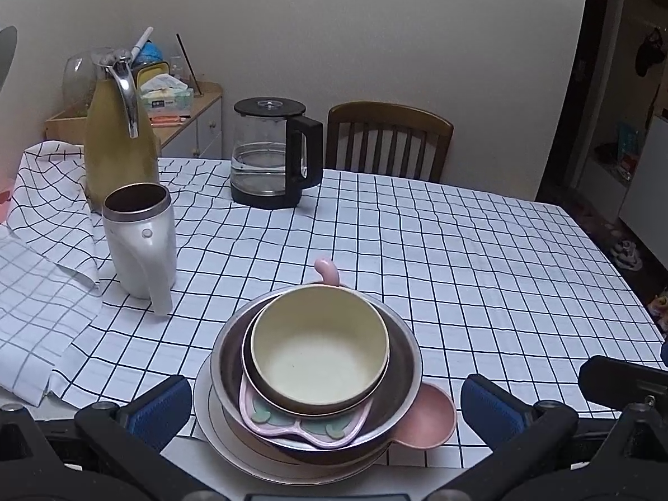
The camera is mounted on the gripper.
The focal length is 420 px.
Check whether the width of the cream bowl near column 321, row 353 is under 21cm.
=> Yes.
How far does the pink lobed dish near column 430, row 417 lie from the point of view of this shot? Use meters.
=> That's 0.36m.
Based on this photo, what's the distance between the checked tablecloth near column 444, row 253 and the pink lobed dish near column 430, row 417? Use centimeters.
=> Roughly 38cm in a straight line.
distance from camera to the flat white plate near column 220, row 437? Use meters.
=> The depth is 0.35m.
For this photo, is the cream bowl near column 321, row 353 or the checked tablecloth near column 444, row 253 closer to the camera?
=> That's the cream bowl.
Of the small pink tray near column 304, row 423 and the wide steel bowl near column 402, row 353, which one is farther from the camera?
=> The wide steel bowl is further away.
